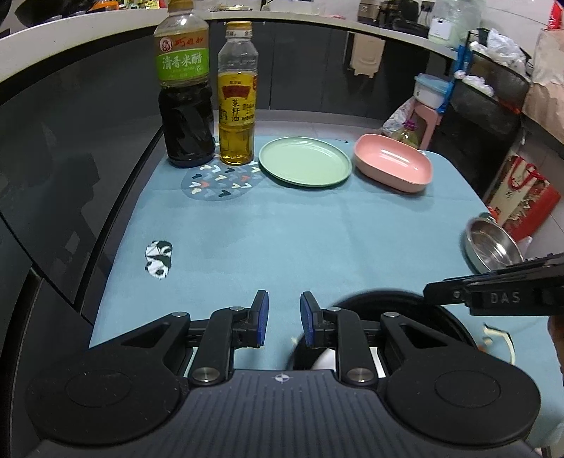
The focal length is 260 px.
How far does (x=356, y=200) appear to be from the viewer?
0.376m

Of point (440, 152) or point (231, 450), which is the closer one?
point (231, 450)

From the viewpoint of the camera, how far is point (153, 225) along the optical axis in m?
0.314

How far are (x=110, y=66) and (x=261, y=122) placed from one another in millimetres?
1473

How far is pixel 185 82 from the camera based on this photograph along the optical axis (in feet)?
0.988

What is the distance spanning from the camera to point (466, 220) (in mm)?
376

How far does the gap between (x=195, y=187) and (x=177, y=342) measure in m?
0.324

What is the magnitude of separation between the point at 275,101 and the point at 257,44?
0.436 m

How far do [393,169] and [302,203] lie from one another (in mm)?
211

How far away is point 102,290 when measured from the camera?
40.6 cm

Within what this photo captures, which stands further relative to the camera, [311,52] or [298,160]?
[311,52]

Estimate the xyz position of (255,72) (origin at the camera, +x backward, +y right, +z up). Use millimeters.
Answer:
(-320, -37, 231)

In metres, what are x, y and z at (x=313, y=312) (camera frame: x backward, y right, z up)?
(-0.119, 0.015, -0.035)

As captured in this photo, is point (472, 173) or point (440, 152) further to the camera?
point (440, 152)

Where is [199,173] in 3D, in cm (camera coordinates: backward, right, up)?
(-39.4, -13.0, 10.0)

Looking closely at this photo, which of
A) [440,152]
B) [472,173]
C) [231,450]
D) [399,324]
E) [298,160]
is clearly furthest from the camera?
[440,152]

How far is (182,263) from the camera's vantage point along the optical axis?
27.9cm

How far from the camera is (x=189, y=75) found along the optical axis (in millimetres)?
294

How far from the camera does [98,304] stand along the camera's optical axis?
1.268 ft

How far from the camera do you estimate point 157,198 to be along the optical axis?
0.349 metres

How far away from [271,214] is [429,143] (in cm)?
126.1

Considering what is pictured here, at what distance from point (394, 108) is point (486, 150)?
983mm

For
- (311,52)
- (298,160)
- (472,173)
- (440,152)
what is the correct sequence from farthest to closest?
(311,52) → (440,152) → (472,173) → (298,160)
